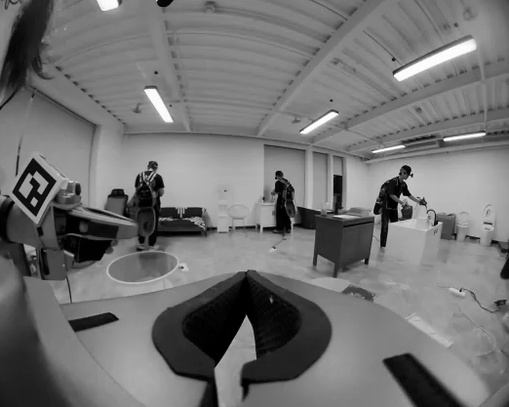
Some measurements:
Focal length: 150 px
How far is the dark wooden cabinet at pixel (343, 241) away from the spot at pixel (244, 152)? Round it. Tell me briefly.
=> Close to 3.5 m.
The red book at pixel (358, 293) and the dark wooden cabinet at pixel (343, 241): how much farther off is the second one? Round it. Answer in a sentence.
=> The dark wooden cabinet at pixel (343, 241) is 1.0 m farther back.
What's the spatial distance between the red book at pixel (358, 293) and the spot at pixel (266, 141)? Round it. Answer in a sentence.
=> It's about 4.4 m.
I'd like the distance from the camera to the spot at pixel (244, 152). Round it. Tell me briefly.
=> Approximately 4.2 m.
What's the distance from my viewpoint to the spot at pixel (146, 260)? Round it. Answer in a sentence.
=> Its depth is about 1.2 m.
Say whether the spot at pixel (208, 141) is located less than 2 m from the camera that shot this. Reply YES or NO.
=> NO
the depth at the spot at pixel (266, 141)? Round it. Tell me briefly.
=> Roughly 4.3 m from the viewpoint.
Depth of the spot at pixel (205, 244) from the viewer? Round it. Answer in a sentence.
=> The depth is 2.8 m.
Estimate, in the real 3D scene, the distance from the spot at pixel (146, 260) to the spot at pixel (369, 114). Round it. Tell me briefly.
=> Looks like 4.6 m.
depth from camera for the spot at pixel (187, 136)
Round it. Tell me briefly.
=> Roughly 3.7 m from the viewpoint.
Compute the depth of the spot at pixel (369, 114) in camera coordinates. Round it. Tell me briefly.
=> Close to 2.4 m.
